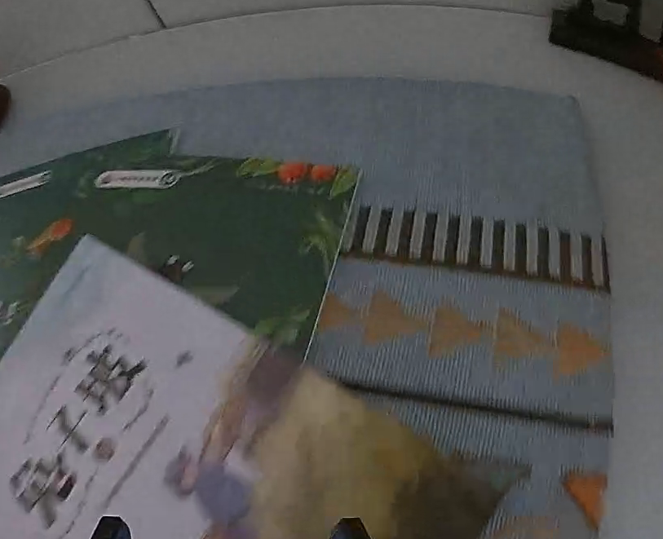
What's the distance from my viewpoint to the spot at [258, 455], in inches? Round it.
7 inches.

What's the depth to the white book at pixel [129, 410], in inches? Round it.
8 inches.

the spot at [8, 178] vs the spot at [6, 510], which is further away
The spot at [8, 178].

